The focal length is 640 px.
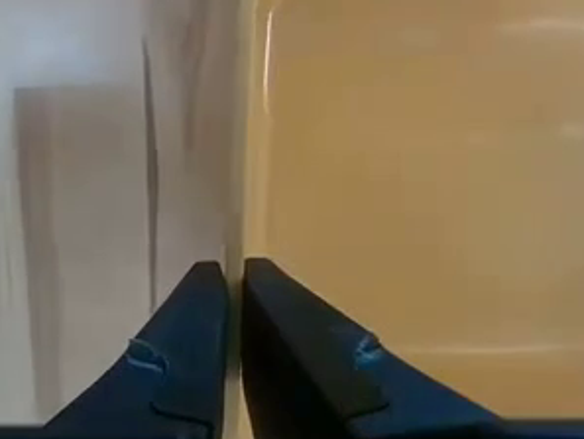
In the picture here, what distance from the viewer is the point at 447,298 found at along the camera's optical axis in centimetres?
23.5

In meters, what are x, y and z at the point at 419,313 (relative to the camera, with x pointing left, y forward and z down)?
(-0.043, 0.235, 0.033)

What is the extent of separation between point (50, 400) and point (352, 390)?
0.629 ft

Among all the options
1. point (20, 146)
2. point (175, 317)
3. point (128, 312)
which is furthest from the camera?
point (128, 312)

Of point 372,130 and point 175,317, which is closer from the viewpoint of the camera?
point 175,317

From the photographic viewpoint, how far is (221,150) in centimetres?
21.4

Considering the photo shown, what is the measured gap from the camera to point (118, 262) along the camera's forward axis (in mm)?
217

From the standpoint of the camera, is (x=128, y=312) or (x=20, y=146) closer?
(x=20, y=146)

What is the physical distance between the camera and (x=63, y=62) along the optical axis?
19.7 cm

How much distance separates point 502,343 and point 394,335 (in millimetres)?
40

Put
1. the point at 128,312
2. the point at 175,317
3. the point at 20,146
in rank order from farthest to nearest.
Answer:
the point at 128,312 → the point at 20,146 → the point at 175,317

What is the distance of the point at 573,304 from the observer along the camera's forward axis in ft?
0.807

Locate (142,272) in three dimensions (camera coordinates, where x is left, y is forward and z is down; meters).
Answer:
(0.053, 0.220, 0.019)

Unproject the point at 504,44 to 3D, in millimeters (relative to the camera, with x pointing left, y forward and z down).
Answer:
(-67, 218, -57)

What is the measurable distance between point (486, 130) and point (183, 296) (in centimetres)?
16.3

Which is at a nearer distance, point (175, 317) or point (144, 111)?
point (175, 317)

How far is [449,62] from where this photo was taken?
21.6cm

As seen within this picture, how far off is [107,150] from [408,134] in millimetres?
100

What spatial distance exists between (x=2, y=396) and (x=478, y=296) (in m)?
0.174

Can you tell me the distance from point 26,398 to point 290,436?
7.06 inches

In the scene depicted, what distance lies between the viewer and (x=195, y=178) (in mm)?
215

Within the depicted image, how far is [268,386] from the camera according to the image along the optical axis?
0.086 metres

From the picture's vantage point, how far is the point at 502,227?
0.234 meters
